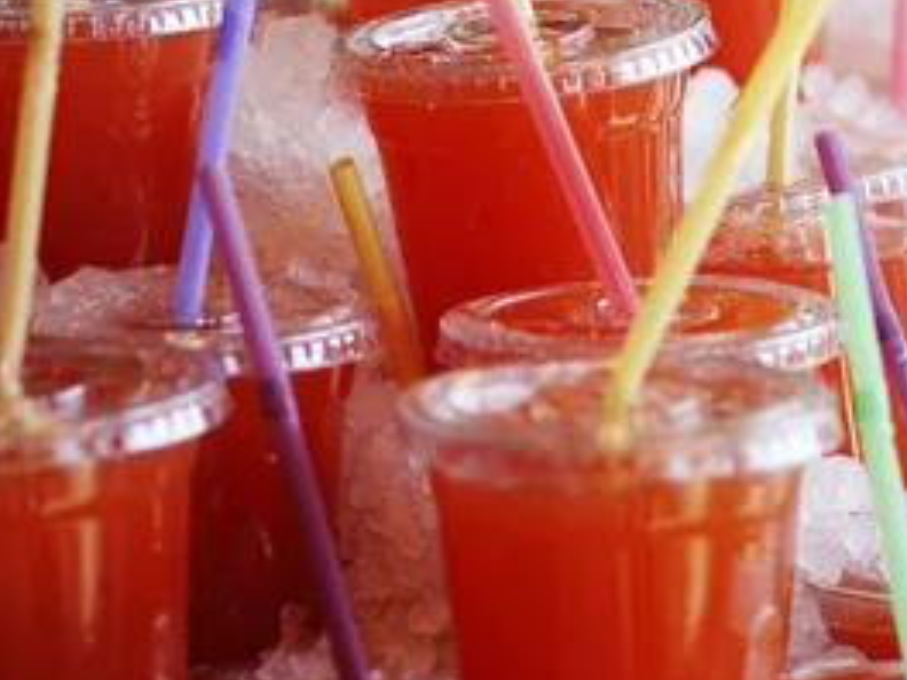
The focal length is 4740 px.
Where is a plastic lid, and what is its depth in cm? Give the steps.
Location: (654, 431)
Edges: (403, 420), (836, 424)
Apparent size = √((836 − 403)² + (424 − 420)²) = 433 px
Real size ≈ 9.7 cm
Distance = focal length × real size / apparent size = 4740 × 9.7 / 433 = 106.2 cm
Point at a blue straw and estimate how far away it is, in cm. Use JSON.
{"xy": [235, 39], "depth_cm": 113.3}
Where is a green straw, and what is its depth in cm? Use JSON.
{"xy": [881, 451], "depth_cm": 109.8}
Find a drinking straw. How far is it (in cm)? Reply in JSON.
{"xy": [513, 39], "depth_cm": 112.8}
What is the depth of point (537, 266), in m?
1.183
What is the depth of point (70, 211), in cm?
121.2
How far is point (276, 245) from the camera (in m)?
1.224
